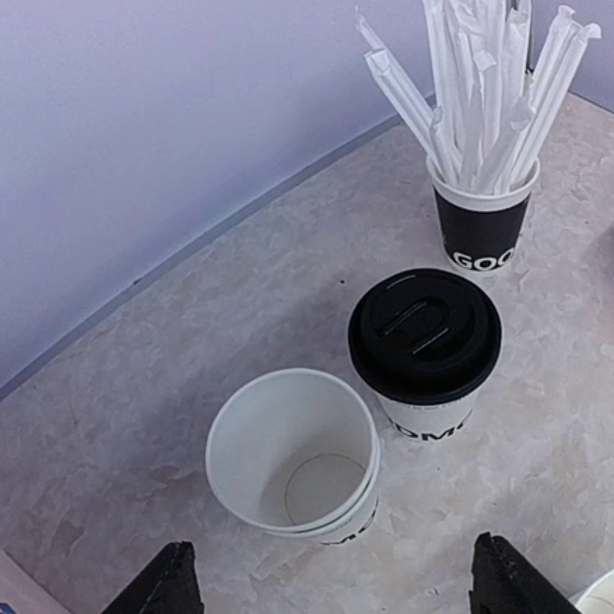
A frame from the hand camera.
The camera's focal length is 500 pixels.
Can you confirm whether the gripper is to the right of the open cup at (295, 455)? yes
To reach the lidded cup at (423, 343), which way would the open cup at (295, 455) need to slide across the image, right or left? right
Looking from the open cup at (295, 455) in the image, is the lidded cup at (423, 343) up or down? up
